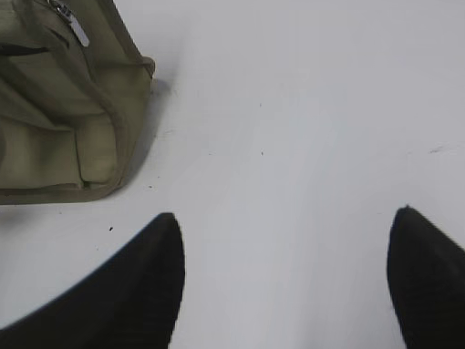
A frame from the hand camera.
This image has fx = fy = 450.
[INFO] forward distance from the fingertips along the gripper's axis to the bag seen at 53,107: 9 inches
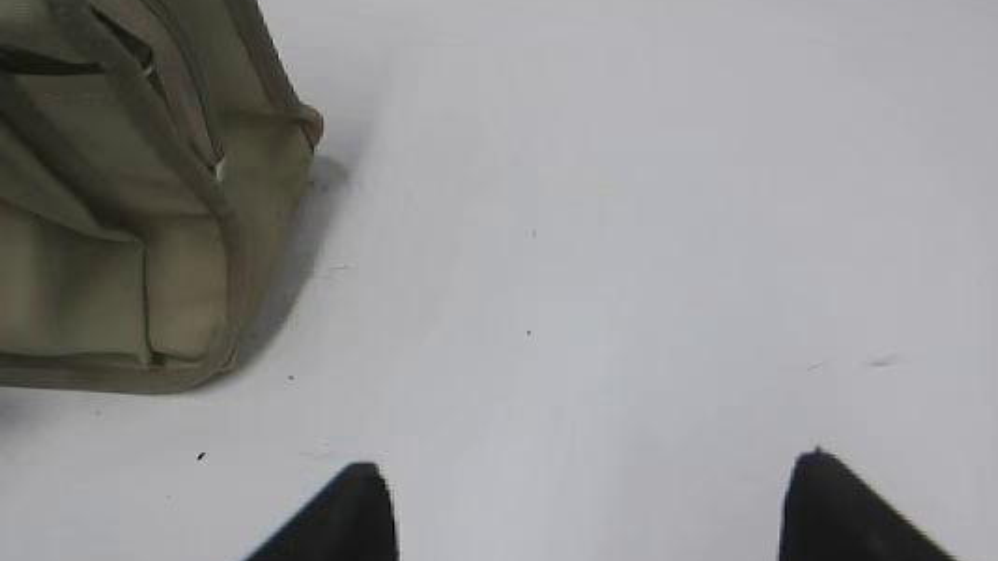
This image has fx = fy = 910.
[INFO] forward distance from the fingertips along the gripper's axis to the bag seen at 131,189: 9 inches
